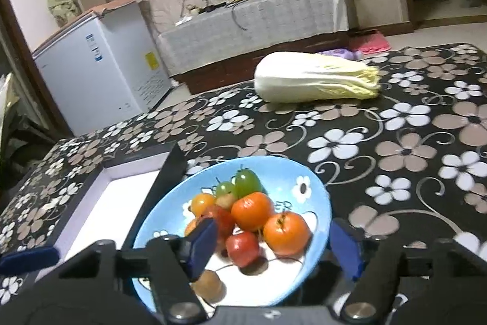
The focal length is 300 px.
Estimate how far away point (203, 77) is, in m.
1.98
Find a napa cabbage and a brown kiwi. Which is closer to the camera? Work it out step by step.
Napa cabbage: pixel (317, 77), depth ≈ 43.9 cm
Brown kiwi: pixel (208, 284), depth ≈ 22.8 cm
Comparison: 22.8 < 43.9
Closer to the camera: brown kiwi
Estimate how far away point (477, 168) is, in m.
0.26
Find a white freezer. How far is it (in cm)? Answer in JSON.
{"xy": [107, 65], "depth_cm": 171.3}
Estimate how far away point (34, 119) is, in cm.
188.3
